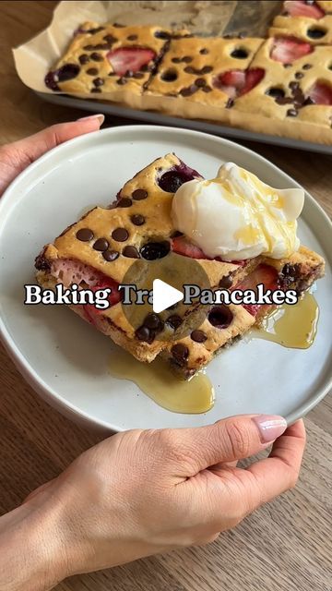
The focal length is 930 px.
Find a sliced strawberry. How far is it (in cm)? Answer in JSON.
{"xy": [129, 59], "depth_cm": 68.9}
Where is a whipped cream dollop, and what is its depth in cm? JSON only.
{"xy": [238, 215], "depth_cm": 49.6}
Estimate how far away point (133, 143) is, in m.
0.592
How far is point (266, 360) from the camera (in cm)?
50.2
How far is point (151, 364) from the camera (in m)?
0.496
